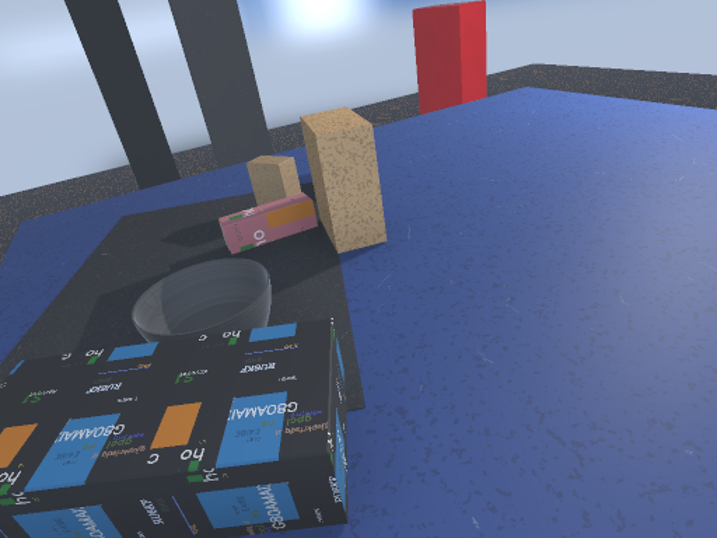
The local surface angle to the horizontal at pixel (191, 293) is 72 degrees.
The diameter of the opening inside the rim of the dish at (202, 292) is 82 mm.
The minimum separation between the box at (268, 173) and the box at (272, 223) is 19 mm.
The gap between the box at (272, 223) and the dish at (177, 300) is 79 mm.
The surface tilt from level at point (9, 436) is 0 degrees.
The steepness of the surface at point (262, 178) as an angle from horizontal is 90 degrees.
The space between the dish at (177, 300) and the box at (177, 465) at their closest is 13 mm.
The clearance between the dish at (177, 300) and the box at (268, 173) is 148 mm.
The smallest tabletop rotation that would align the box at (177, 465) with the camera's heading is 87 degrees.
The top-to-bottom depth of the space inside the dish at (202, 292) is 30 mm.
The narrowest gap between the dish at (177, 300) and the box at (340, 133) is 80 mm.
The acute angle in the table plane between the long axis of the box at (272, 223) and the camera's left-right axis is 26 degrees.
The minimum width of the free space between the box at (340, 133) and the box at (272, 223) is 5 mm.
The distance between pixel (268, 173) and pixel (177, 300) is 180 mm.
